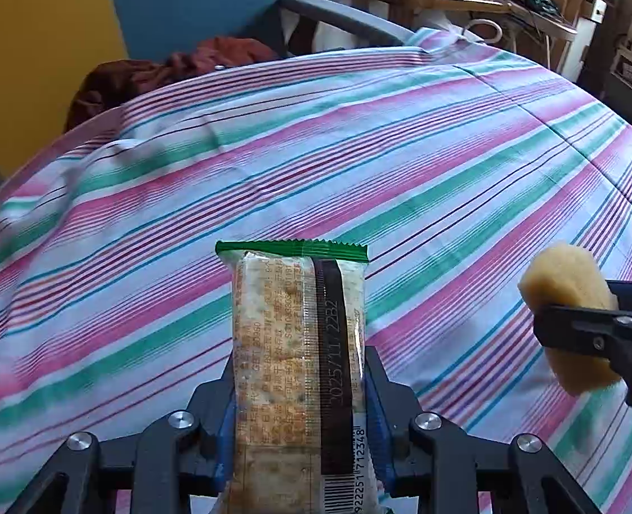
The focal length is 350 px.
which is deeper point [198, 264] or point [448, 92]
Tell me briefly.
My answer is point [448, 92].

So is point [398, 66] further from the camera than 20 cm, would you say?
Yes

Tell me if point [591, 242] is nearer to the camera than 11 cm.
No

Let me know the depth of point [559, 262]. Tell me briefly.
It's 13.0 cm away.

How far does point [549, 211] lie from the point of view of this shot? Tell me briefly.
Roughly 23.5 cm.

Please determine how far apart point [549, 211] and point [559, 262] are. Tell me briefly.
About 13.9 cm apart.

